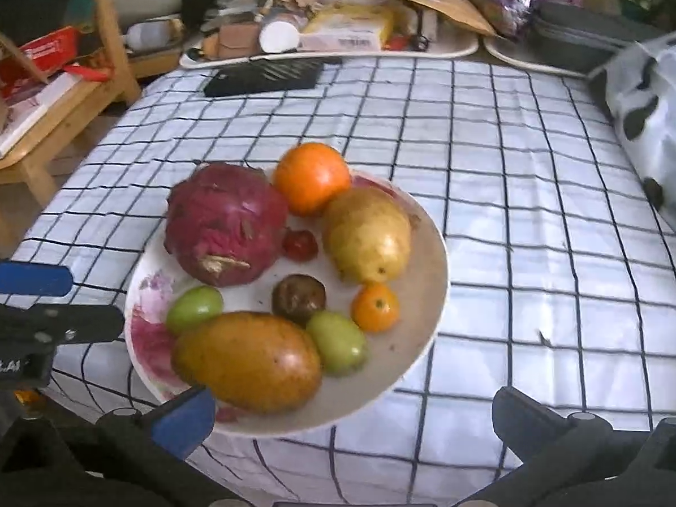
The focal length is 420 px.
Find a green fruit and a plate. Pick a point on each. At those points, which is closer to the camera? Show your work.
Green fruit: at (339, 341), depth ≈ 21.5 cm
Plate: at (157, 279), depth ≈ 26.7 cm
Compare the depths: 21.5 < 26.7
Closer: green fruit
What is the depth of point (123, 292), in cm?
29.0
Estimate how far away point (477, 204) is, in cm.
31.1
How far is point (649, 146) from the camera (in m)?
0.307
